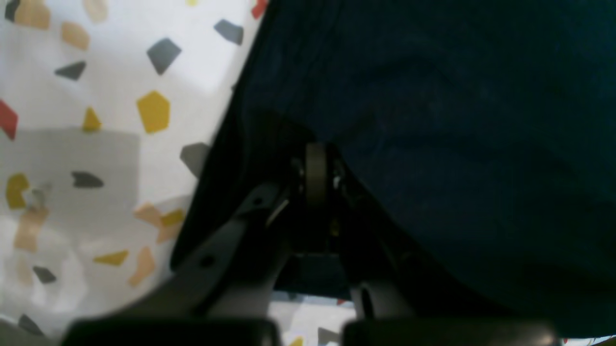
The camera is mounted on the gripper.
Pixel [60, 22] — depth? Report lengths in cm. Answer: Estimated at 8.2 cm.
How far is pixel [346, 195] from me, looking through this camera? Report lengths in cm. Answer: Depth: 9.0 cm.
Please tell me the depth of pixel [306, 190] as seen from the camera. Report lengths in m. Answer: Around 0.099 m.
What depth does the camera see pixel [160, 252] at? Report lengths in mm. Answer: Looks like 106 mm.
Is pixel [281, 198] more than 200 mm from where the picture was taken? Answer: No.
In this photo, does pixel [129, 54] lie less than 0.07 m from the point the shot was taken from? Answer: No.
